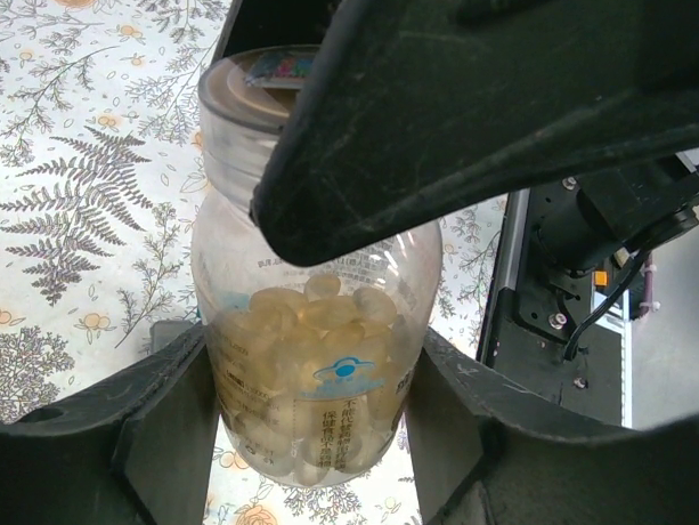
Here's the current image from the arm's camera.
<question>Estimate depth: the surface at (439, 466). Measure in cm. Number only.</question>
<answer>10</answer>
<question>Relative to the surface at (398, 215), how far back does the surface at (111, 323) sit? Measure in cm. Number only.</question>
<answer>26</answer>
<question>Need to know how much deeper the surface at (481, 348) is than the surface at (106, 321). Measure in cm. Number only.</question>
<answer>9</answer>
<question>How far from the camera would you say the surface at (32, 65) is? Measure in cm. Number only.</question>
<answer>40</answer>
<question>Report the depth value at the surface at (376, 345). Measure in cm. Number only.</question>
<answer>9</answer>
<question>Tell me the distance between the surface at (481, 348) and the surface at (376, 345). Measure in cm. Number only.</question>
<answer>34</answer>
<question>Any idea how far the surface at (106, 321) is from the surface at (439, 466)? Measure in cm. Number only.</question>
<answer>29</answer>
